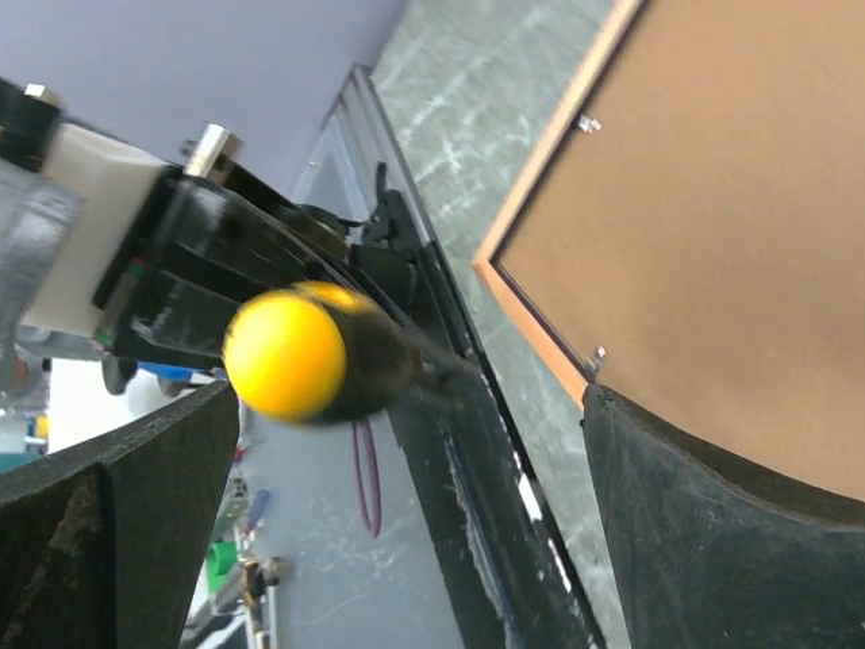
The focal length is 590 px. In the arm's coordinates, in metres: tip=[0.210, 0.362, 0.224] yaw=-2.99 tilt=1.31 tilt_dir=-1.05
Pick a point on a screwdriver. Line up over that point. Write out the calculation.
Screwdriver: at (322, 358)
Going straight down, the gripper lands at: (783, 428)
Error right in the picture ≈ 0.036 m, after correcting for the viewing angle (in raw pixels, the point is left of the landing spot)
Error up in the picture ≈ 0.000 m
Picture right, in the arm's axes = (cos(yaw), sin(yaw)) = (cos(-2.99), sin(-2.99)) = (-0.989, -0.151)
Picture up, in the arm's axes = (-sin(yaw), cos(yaw)) = (0.151, -0.989)
Move = error right × picture right + error up × picture up = 0.036 × (-0.989, -0.151) + 0.000 × (0.151, -0.989) = (-0.036, -0.005) m
Goal = tip + move = (0.210, 0.362) + (-0.036, -0.005) = (0.174, 0.357) m
Distance to move = √((-0.036)² + (-0.005)²) = 0.036 m
Lined up to begin with (within 0.02 m)? 0.036 ≥ 0.02, so no
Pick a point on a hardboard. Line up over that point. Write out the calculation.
Hardboard: at (741, 237)
Going straight down, the gripper lands at: (783, 428)
Error right in the picture ≈ -0.006 m
Error up in the picture ≈ 0.094 m
Picture right, in the arm's axes = (cos(yaw), sin(yaw)) = (cos(-2.99), sin(-2.99)) = (-0.989, -0.151)
Picture up, in the arm's axes = (-sin(yaw), cos(yaw)) = (0.151, -0.989)
Move = error right × picture right + error up × picture up = -0.006 × (-0.989, -0.151) + 0.094 × (0.151, -0.989) = (0.020, -0.092) m
Goal = tip + move = (0.210, 0.362) + (0.020, -0.092) = (0.230, 0.270) m
Distance to move = √(0.020² + (-0.092)²) = 0.094 m
Lined up to begin with (within 0.02 m)? 0.094 ≥ 0.02, so no
